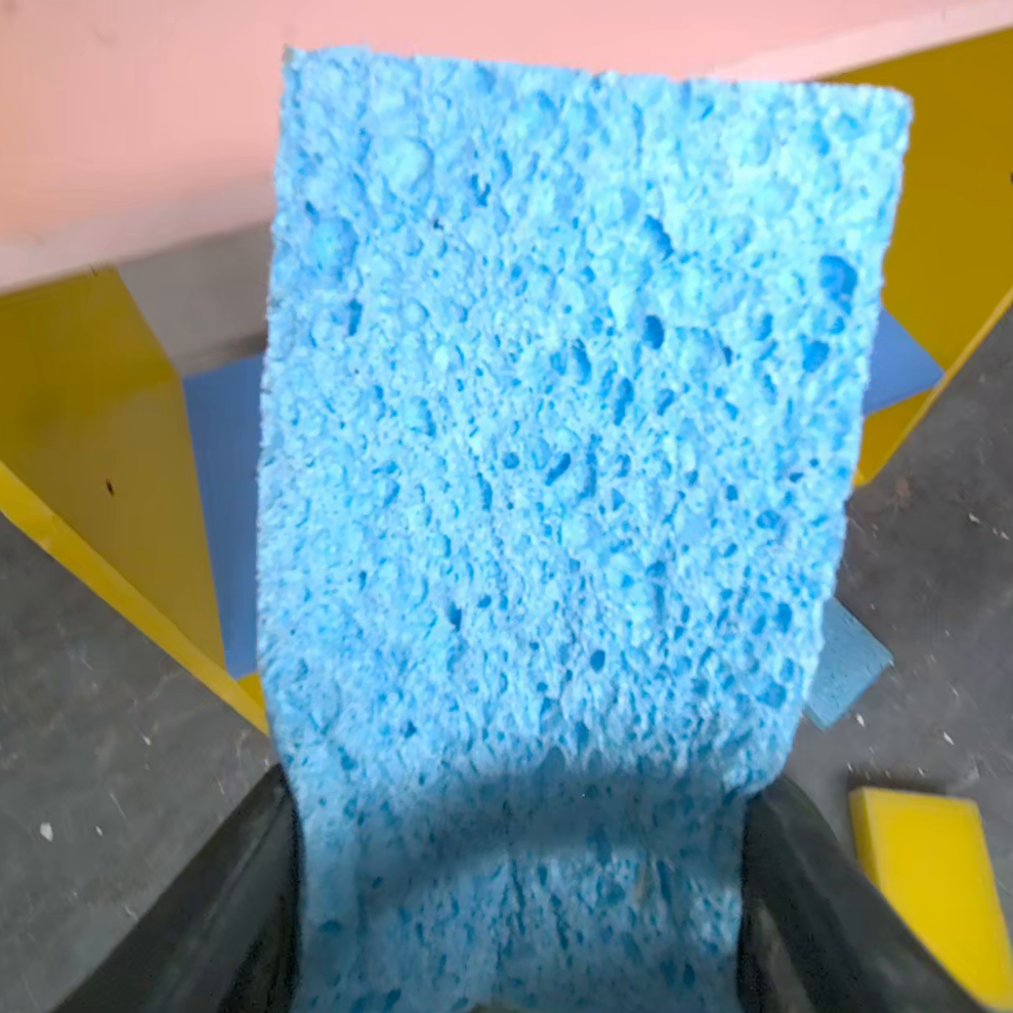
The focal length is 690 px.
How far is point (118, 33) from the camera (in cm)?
20.7
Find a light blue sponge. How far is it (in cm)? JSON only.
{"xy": [577, 294], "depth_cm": 7.3}
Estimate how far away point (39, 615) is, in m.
0.529
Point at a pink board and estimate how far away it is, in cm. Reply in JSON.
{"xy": [92, 16], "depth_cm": 21.2}
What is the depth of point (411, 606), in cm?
8.0
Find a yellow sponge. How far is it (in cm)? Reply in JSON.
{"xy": [919, 836], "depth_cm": 42.2}
